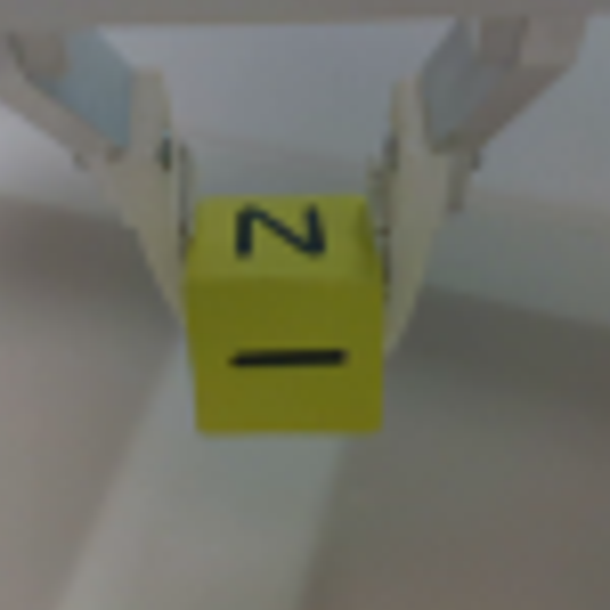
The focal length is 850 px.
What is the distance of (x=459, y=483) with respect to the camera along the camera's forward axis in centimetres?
19.6

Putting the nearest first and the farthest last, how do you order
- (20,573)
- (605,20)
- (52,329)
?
(20,573), (52,329), (605,20)

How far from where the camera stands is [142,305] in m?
0.231

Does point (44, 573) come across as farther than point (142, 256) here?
No

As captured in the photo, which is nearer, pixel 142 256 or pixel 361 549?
pixel 361 549

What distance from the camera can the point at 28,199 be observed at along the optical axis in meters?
0.257

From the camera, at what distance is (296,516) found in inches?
7.50

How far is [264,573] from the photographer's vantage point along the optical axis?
0.182 meters

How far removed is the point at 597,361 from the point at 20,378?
0.145 meters

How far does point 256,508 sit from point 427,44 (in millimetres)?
192

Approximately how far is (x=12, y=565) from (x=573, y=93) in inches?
9.05

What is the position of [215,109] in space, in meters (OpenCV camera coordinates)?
(-0.029, -0.064, 0.282)

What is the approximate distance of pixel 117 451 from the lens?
201 mm

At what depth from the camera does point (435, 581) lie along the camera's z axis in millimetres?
181

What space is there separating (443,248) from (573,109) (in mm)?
83

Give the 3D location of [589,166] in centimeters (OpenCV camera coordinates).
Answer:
(9.0, -4.4, 27.0)

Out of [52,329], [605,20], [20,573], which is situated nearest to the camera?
[20,573]

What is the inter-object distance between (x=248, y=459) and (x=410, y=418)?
40mm

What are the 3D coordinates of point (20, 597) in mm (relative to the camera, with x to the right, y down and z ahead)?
(-58, 60, 177)

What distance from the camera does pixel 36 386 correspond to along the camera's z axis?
21.3 cm

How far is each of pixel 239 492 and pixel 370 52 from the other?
178mm

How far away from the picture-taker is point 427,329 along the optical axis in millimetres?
225

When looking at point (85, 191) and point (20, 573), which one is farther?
point (85, 191)
